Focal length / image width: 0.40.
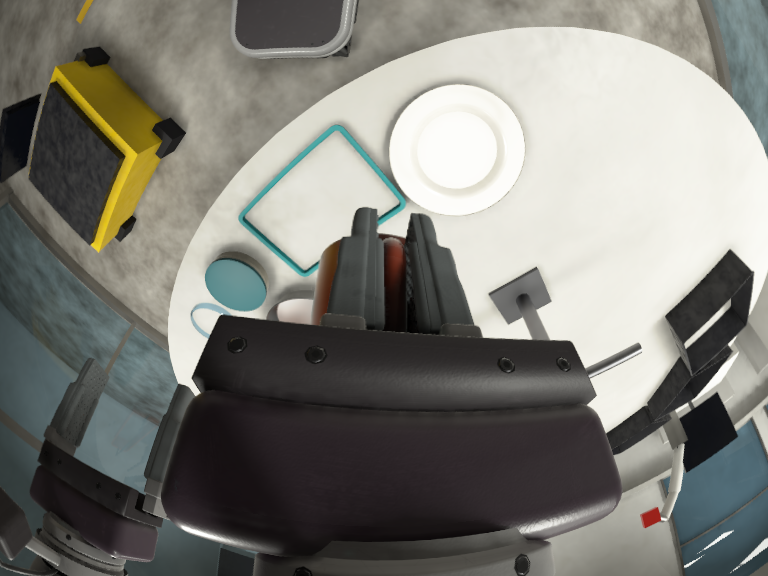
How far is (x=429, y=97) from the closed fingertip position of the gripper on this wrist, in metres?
0.252

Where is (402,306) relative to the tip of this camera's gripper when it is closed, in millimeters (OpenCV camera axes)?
(4, 34, -41)

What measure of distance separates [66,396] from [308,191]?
370mm

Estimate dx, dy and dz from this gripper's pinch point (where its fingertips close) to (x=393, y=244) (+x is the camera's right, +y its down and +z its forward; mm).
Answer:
(1, 9, -29)

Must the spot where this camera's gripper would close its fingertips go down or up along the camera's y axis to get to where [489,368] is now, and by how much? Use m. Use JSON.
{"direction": "down", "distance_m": 0.045}

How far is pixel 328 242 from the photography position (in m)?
0.448

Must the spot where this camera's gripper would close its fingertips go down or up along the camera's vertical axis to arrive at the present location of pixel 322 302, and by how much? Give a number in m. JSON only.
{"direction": "down", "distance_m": 0.035}

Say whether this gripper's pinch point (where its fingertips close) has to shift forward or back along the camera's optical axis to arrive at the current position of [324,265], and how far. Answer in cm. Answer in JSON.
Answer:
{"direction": "forward", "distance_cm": 2.1}

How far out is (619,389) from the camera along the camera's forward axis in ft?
2.783

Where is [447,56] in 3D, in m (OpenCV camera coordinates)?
(0.074, -0.270, 0.278)

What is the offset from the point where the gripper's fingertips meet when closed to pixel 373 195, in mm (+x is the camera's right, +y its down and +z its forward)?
(-17, -99, 249)

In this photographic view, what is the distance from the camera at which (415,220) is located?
13.6 centimetres

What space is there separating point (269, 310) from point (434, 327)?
0.465 m

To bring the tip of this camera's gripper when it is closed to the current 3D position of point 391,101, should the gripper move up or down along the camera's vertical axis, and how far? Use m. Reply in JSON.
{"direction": "up", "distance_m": 0.196}

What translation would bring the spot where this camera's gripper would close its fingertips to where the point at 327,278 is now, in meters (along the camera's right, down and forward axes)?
(-0.034, 0.022, 0.013)

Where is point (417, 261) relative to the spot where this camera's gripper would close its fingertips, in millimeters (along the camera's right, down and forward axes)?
(9, 17, -39)

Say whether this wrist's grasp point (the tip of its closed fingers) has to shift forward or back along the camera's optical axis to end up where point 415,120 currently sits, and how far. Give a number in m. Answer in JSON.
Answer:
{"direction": "forward", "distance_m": 0.172}

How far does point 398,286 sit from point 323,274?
0.070 meters

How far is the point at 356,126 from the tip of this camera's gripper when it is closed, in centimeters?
25.6

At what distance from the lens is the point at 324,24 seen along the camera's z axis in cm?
66.3
